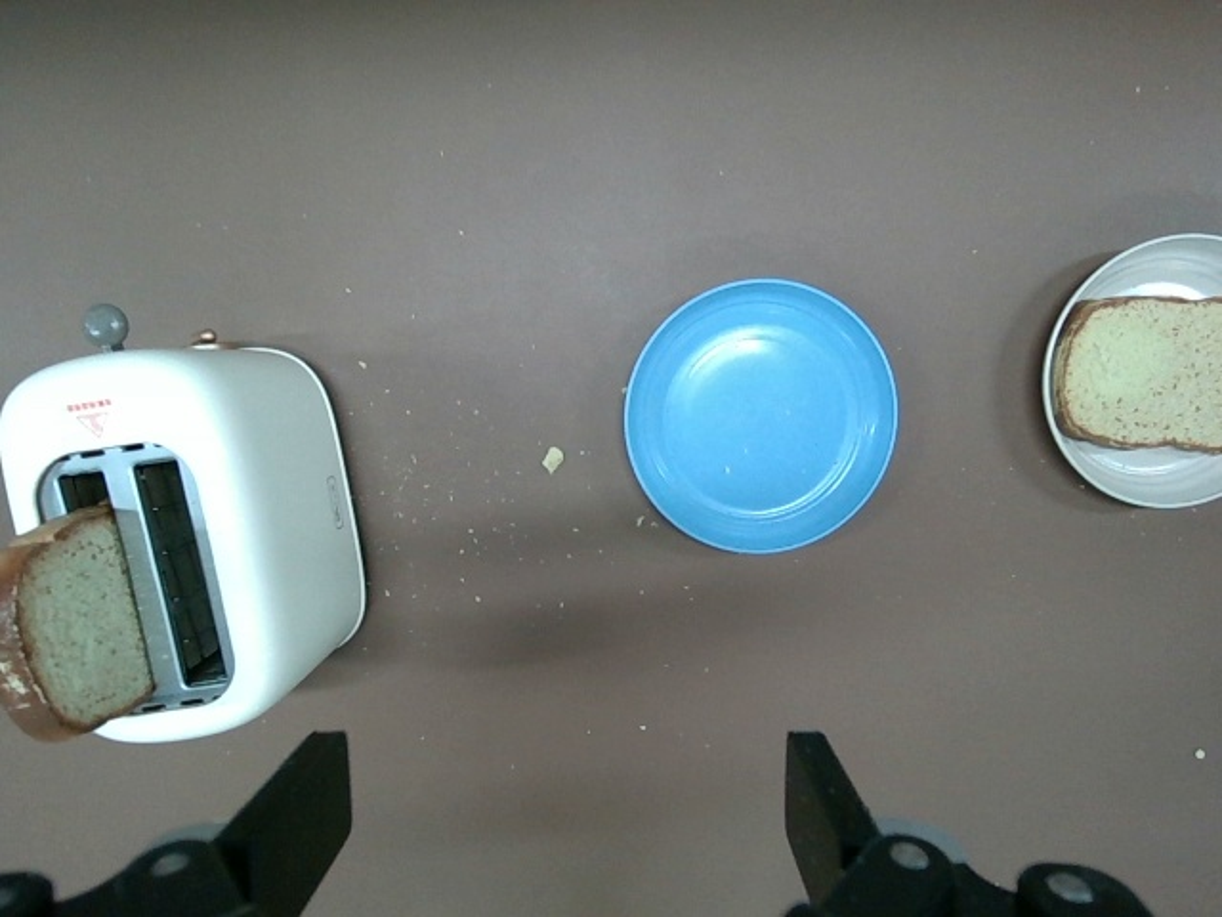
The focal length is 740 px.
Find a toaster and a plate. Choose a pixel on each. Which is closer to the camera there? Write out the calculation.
Toaster: pixel (205, 440), depth ≈ 39.6 cm
Plate: pixel (760, 409), depth ≈ 54.7 cm
Compare the depths: 39.6 < 54.7
Closer: toaster
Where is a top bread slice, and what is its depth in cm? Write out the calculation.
Location: (1138, 358)
Edges: (1137, 297), (1137, 447)
Span in the image = 447 - 297 = 150 px
Physical span ≈ 11.0 cm
Depth = focal length × physical span / span in the image = 740 × 11.0 / 150 = 54.3 cm
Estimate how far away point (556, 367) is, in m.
0.551
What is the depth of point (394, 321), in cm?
54.5
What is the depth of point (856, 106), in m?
0.530
